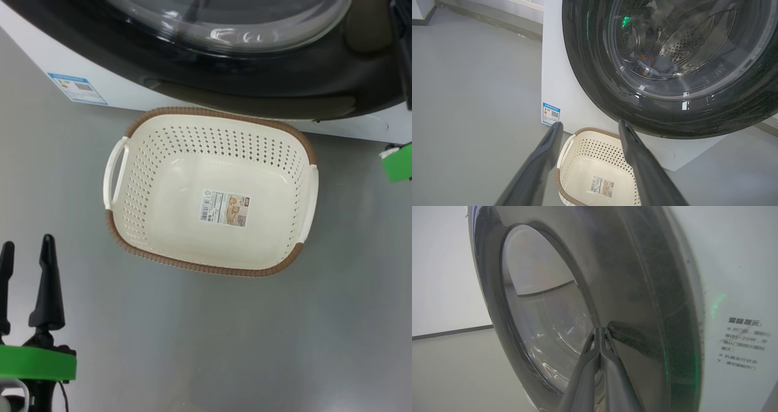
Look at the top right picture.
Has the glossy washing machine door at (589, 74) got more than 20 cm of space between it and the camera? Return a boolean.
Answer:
True
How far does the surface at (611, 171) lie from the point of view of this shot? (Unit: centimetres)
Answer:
About 50 cm
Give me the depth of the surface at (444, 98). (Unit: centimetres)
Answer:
About 54 cm
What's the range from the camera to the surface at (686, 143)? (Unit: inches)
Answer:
About 17 in
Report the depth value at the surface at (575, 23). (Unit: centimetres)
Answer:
About 28 cm
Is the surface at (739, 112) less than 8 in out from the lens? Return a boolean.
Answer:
False
